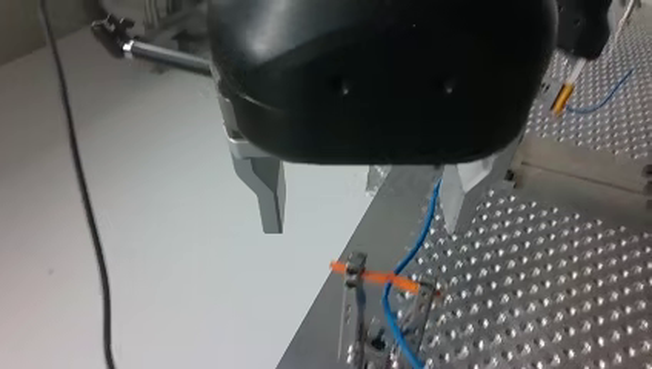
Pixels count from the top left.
Who's farther from the camera here, the spot at pixel (x=97, y=166) or the spot at pixel (x=549, y=251)?
=> spot at pixel (x=97, y=166)
Let me know the depth of the spot at pixel (x=534, y=179). Answer in mm. Leave out the unit.
=> 489
Which has the lower depth value, the orange strip at (x=377, y=277) or the spot at pixel (x=116, y=91)?
=> orange strip at (x=377, y=277)
Which one's nearer, the spot at pixel (x=625, y=17) or the spot at pixel (x=156, y=206)?
=> spot at pixel (x=625, y=17)
